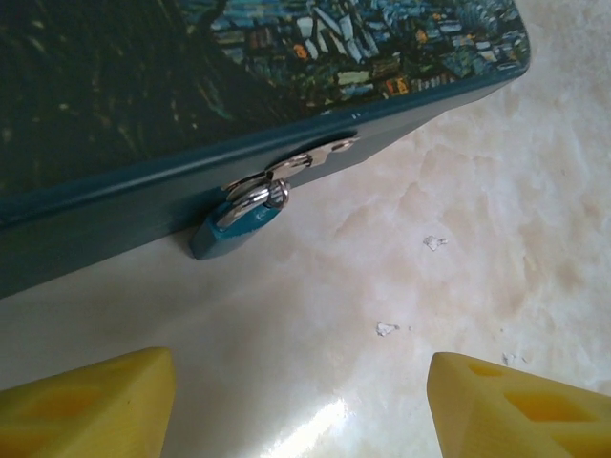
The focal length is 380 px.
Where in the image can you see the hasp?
(314, 157)

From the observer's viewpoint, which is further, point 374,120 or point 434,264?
point 434,264

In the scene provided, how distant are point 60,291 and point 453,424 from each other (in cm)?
10.5

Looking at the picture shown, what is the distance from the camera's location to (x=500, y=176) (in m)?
0.22

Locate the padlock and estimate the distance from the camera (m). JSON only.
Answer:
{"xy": [233, 228], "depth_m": 0.104}

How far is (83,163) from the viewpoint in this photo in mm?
45

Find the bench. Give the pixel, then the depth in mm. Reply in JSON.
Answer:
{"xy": [448, 286], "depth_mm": 179}

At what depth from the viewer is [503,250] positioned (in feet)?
0.68

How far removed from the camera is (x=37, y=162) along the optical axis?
4.2 centimetres

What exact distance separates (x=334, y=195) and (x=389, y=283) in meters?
0.04

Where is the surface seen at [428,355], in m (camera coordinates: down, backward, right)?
(0.054, -0.163, 0.056)

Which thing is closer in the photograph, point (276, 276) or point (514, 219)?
point (276, 276)

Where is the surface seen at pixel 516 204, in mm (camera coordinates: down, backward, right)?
(-16, -223, 130)

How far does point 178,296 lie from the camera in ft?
0.39

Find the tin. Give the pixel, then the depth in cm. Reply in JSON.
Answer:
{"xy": [115, 206], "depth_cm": 5.0}

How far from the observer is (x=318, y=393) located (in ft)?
0.44

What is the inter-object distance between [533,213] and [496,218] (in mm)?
39

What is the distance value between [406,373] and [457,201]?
0.09m

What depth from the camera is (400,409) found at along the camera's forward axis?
0.15 m

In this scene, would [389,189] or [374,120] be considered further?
[389,189]

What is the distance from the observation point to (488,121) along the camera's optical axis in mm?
229
